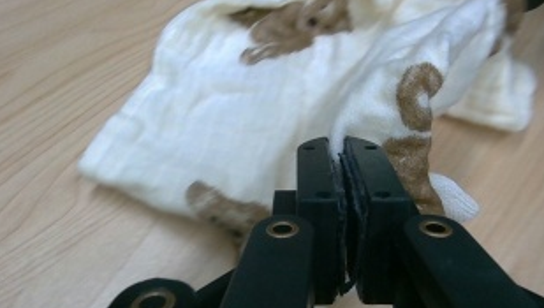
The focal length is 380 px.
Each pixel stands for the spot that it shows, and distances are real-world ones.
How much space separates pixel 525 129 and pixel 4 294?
245mm

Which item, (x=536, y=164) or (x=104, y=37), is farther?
(x=104, y=37)

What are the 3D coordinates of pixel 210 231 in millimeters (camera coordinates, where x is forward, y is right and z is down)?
(153, -24, 31)

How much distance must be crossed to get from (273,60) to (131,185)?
0.099m

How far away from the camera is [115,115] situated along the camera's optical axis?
0.180 metres

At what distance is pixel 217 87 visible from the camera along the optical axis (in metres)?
0.197

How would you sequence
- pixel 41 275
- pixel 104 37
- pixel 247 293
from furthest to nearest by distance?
pixel 104 37
pixel 41 275
pixel 247 293

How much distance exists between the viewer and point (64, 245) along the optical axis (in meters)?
0.147

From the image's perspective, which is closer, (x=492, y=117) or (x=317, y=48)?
(x=492, y=117)

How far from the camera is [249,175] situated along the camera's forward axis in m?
0.168

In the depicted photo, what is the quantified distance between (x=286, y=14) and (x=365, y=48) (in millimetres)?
49

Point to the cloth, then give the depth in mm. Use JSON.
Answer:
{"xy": [289, 97], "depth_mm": 196}

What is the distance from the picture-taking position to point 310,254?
0.068 metres

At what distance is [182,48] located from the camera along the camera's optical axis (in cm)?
21.0

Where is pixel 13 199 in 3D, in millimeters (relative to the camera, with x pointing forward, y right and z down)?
(156, -99, 18)

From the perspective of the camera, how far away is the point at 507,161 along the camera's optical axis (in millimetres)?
183

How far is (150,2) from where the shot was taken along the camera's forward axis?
231mm
